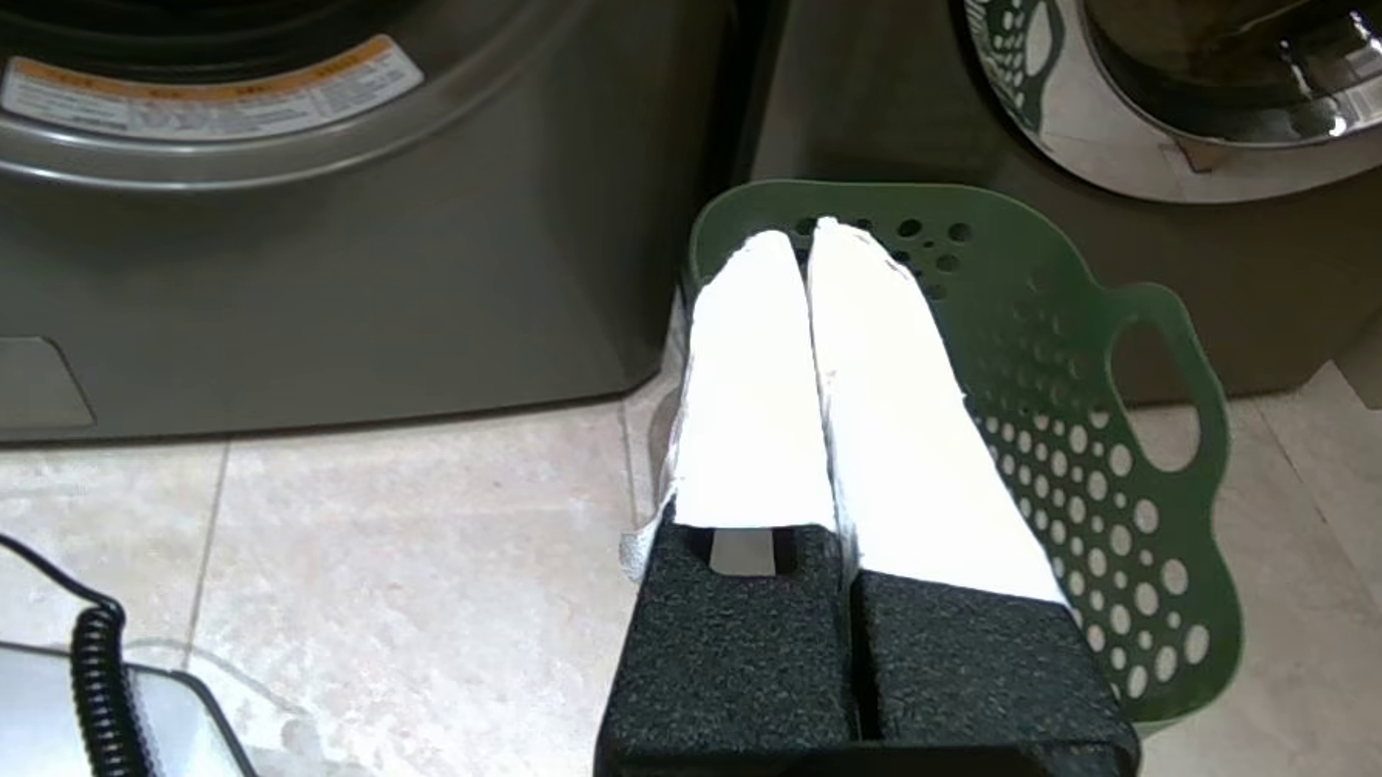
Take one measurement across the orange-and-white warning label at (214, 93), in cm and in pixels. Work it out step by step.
Actual span ≈ 24.2 cm
Opposite edges: (2, 106), (421, 81)
Span in the image = √((421 - 2)² + (106 - 81)²) = 420 px
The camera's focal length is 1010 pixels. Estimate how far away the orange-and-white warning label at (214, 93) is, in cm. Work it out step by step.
Distance = focal length · actual span / span in the image = 1010 · 24.2 / 420 = 58.2 cm
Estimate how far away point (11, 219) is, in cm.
62.7
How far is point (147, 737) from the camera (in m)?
0.459
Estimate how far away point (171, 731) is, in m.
0.463
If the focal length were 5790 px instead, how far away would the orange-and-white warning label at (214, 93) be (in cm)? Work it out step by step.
Distance = focal length · actual span / span in the image = 5790 · 24.2 / 420 = 333.6 cm
